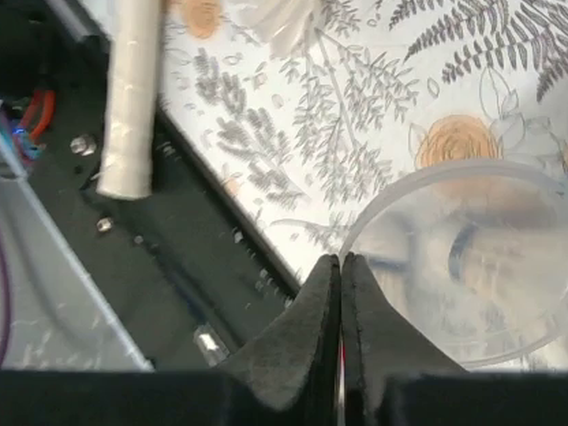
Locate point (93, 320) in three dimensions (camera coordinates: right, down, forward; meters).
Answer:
(-0.132, 0.075, 0.433)

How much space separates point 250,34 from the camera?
33.1 centimetres

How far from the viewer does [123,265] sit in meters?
0.41

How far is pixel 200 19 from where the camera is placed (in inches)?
13.77

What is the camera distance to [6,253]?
0.48 meters

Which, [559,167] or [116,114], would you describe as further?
[116,114]

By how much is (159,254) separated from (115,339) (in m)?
0.08

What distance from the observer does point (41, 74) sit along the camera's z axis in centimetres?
40.6

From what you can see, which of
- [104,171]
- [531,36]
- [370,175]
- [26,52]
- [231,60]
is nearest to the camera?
[531,36]

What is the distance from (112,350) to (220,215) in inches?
5.51

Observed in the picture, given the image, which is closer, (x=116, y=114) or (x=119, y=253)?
(x=116, y=114)

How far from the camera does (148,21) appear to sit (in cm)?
35.1

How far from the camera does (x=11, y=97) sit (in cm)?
40.4

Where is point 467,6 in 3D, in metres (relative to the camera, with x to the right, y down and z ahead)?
(0.085, -0.096, 0.262)

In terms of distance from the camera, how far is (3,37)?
0.38 m

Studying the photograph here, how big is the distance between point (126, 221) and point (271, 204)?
11.5cm

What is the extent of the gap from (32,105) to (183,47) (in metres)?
0.14

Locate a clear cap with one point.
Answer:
(527, 257)
